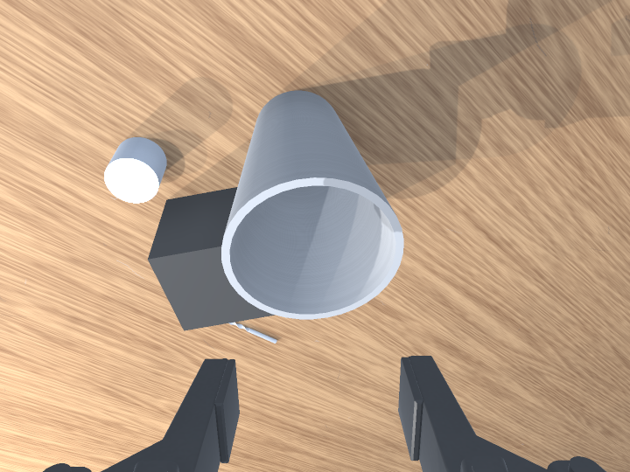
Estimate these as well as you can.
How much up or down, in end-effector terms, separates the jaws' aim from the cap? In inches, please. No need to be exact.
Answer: up by 1 inch
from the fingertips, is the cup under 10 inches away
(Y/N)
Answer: Y
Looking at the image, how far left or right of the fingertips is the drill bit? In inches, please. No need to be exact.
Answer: left by 2 inches
